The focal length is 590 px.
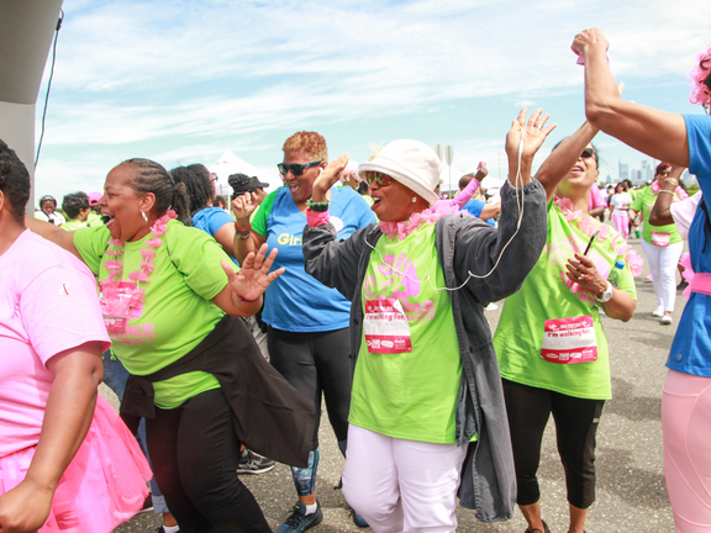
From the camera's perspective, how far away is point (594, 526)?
3065 millimetres

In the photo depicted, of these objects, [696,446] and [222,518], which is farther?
[222,518]

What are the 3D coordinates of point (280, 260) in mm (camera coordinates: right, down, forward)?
(-432, -32, 3435)

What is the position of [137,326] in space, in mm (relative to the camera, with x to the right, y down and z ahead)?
(-895, 246, 2447)

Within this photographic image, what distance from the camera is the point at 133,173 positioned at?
2638 millimetres

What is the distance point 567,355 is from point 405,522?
1.02 metres

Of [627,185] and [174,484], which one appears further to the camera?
[627,185]

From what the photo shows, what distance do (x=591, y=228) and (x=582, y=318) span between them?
466mm

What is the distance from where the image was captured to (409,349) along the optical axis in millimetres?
2206

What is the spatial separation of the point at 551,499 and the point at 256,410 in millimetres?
1885

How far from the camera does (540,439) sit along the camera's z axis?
2.74m

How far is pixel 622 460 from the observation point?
385 centimetres

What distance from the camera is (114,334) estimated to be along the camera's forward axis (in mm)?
2469

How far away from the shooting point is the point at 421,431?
2.16m

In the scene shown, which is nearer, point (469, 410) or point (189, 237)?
point (469, 410)

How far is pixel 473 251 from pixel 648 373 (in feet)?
14.9

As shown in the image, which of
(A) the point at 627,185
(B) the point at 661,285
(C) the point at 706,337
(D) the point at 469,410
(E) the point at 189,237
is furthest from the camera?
(A) the point at 627,185

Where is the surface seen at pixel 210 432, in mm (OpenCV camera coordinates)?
(-600, 687, 2459)

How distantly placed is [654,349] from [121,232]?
6072 millimetres

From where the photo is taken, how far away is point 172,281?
2.53 metres

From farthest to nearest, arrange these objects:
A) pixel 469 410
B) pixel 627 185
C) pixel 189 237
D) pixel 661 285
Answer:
pixel 627 185 > pixel 661 285 > pixel 189 237 > pixel 469 410

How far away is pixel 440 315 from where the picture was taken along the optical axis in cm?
221

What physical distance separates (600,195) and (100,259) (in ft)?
12.4
